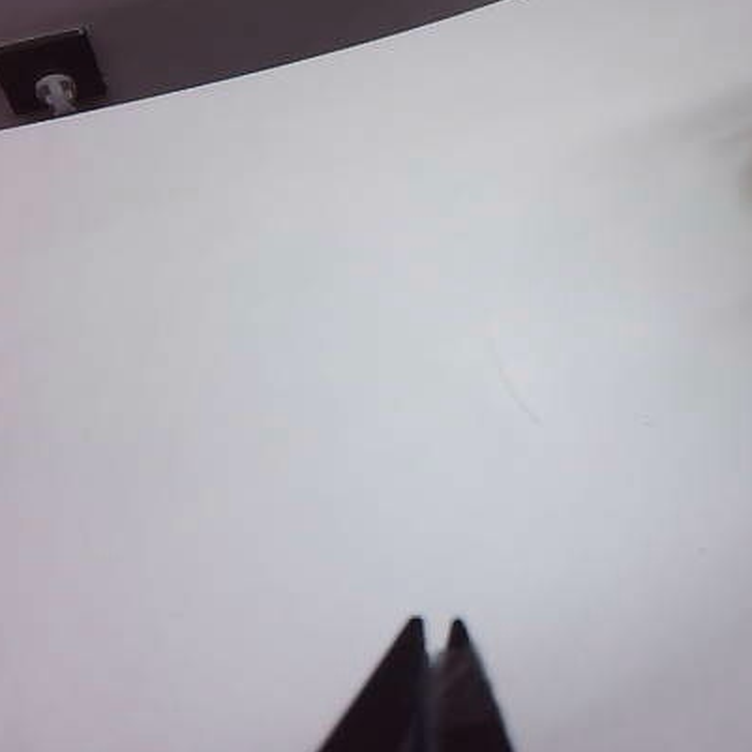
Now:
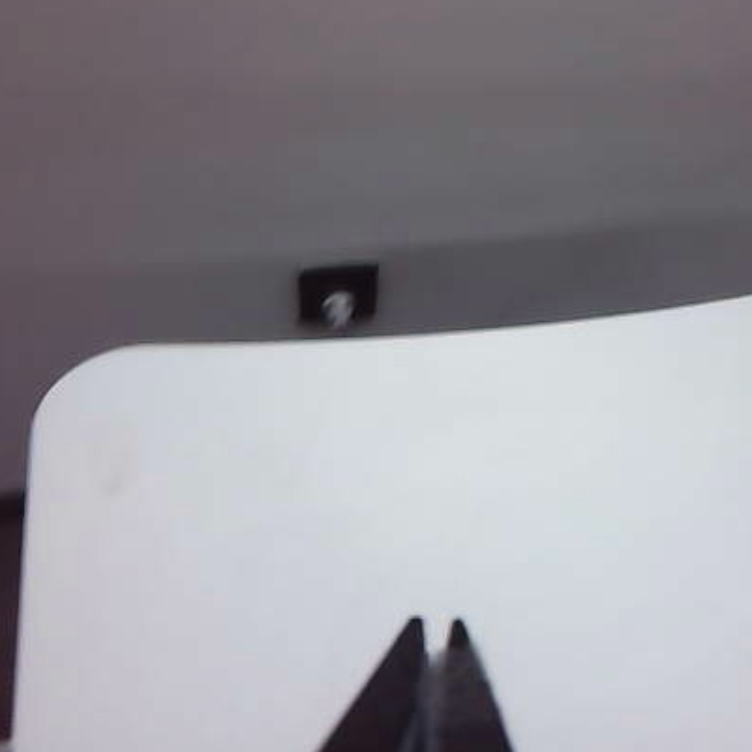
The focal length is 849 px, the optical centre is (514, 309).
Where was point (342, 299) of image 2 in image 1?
[56, 81]
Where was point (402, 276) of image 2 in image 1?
[121, 39]
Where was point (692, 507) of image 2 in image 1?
[409, 266]
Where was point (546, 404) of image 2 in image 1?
[229, 177]
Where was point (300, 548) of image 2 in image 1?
out of view
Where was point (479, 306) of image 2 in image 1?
[233, 65]
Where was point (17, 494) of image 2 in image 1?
out of view
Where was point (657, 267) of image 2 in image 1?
out of view
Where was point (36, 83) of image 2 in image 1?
out of view
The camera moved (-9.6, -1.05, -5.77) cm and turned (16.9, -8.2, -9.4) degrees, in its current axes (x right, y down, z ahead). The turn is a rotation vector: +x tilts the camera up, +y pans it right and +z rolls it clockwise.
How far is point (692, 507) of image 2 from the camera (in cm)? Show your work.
In image 1: (409, 266)
Lens distortion: small
Without the rotation = (409, 266) rotated by (-16.9, 8.2, 9.4) degrees = (518, 512)
Parallax in x = 518 - 692 = -174 px
Pixels from centre = 518 - 514 = 4 px
Depth = (focal length * move right - pixels from centre * move ahead) / parallax = (849 * (-9.6) - 4 * (-5.77)) / (-174) = (-8150.4 - (-23.08)) / (-174) = -8127.32 / (-174) = 46.7 cm
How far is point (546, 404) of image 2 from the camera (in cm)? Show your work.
In image 1: (229, 177)
Lens distortion: small
Without the rotation = (229, 177) rotated by (-16.9, 8.2, 9.4) degrees = (365, 395)
Parallax in x = 365 - 546 = -181 px
Pixels from centre = 365 - 514 = -149 px
Depth = (focal length * move right - pixels from centre * move ahead) / parallax = (849 * (-9.6) - (-149) * (-5.77)) / (-181) = (-8150.4 - 859.73) / (-181) = -9010.13 / (-181) = 49.8 cm
